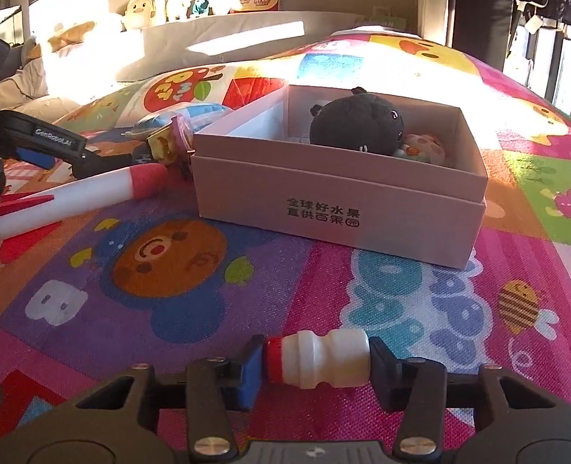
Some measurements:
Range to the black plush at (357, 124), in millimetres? 299mm
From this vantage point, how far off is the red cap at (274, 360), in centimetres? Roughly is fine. 12cm
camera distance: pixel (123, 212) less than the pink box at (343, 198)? nope
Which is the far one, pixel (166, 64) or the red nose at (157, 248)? pixel (166, 64)
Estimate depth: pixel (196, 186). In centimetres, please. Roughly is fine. 26cm
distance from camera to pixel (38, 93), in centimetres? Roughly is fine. 175cm
